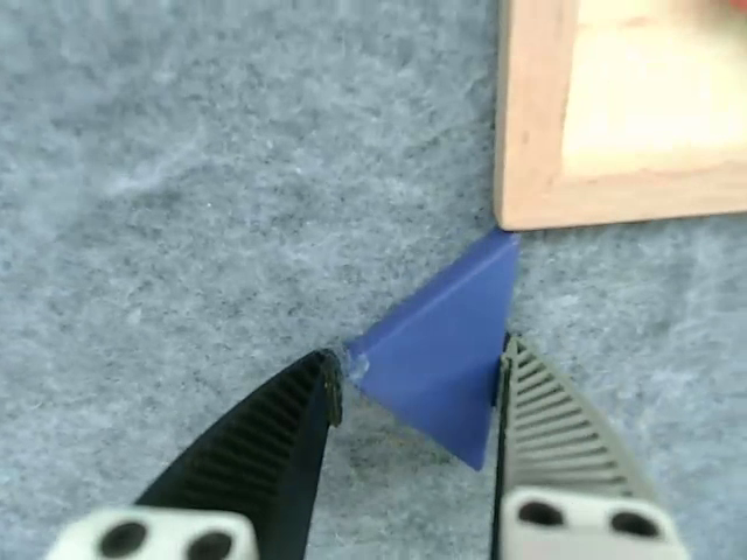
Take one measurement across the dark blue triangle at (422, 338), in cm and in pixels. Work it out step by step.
Actual size ≈ 2.9 cm
Opposite edges: (367, 329), (502, 352)
Apparent size = sqrt((502 - 367)^2 + (352 - 329)^2) = 137 px
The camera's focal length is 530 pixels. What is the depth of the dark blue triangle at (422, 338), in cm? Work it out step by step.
Depth = focal length * actual size / apparent size = 530 * 2.9 / 137 = 11.2 cm
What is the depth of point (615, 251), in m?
0.105
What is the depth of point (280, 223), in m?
0.102
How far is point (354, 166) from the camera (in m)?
0.095
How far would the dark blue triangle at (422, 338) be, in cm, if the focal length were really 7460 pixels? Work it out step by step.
Depth = focal length * actual size / apparent size = 7460 * 2.9 / 137 = 157.9 cm
